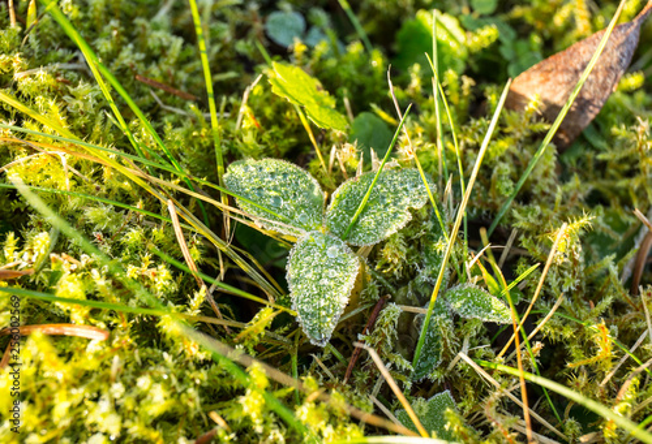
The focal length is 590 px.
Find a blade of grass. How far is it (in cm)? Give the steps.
Location: (158, 305)
Edge pixels: (14, 182), (309, 435)
Size in the image = sqrt((309 - 14)^2 + (435 - 182)^2) = 389 px
Physical size: about 5.5 cm
Depth = focal length * physical size / size in the image = 590 * 5.5 / 389 = 8.3 cm
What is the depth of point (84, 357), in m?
0.084
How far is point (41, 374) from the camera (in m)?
0.083
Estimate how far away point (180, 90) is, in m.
0.131
